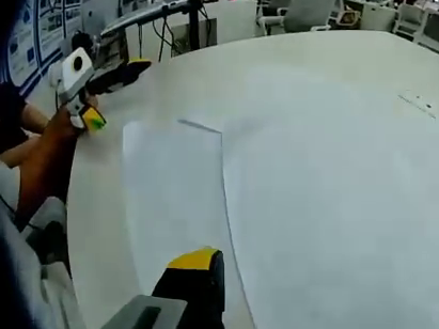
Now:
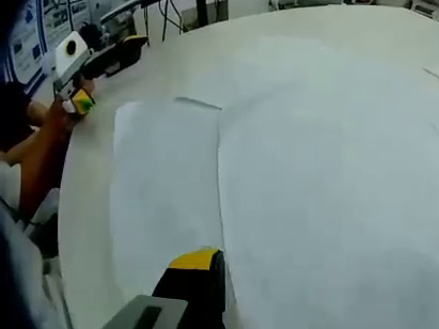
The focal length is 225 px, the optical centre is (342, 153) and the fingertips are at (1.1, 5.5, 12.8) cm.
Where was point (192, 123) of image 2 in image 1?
[197, 144]
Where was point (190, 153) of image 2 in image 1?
[197, 172]
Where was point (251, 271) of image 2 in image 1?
[260, 278]
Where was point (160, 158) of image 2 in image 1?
[169, 176]
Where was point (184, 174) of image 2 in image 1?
[193, 191]
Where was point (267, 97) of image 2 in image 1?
[263, 120]
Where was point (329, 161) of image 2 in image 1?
[319, 179]
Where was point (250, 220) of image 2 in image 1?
[256, 234]
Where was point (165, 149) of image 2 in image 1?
[173, 167]
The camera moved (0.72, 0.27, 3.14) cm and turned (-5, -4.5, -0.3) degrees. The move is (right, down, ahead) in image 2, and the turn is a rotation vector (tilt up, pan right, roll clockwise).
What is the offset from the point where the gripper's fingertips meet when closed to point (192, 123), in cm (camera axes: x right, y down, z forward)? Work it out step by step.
Same point in image 1: (197, 144)
Lens distortion: significant, but it mostly cancels in the depth
Corrected for the turn = (197, 144) rotated by (5, 4.5, 0.3) degrees = (220, 124)
Shift in x = 220 - 192 = 28 px
Pixels from centre = 220 - 342 = -122 px
Depth = (focal length * move right - pixels from centre * move ahead) / shift = (225 * 0.72 - (-122) * 3.14) / 28 = (162 - (-383.08)) / 28 = 545.08 / 28 = 19.5 cm
Right of the camera ~ -15.5 cm
Down from the camera ~ -3.1 cm
From the fingertips = (right, down, depth) - fingertips = (-15.5, -3.1, 19.5) - (1.1, 5.5, 12.8) = (-16.6, -8.6, 6.7) cm
Between the fingers? no
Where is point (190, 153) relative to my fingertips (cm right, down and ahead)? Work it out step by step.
Same point in image 1: (197, 172)
Lens distortion: significant, but it mostly cancels in the depth
Corrected for the turn = (197, 172) rotated by (5, 4.5, 0.3) degrees = (221, 151)
Shift in x = 221 - 190 = 31 px
Pixels from centre = 221 - 342 = -121 px
Depth = (focal length * move right - pixels from centre * move ahead) / shift = (225 * 0.72 - (-121) * 3.14) / 31 = (162 - (-379.94)) / 31 = 541.94 / 31 = 17.5 cm
Right of the camera ~ -14.1 cm
Down from the camera ~ 0.0 cm
From the fingertips = (right, down, depth) - fingertips = (-14.1, 0.0, 17.5) - (1.1, 5.5, 12.8) = (-15.2, -5.5, 4.7) cm
Between the fingers? no
